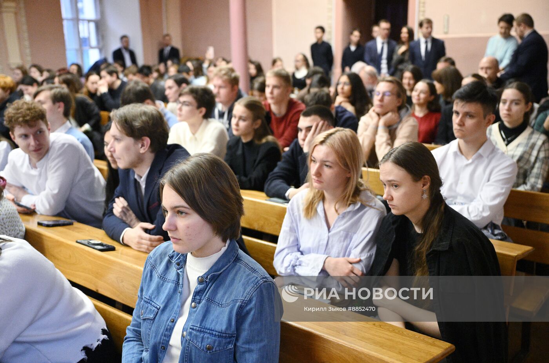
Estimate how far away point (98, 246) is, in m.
2.400
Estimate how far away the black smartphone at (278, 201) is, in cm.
313.7
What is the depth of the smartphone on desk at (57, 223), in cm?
278.9
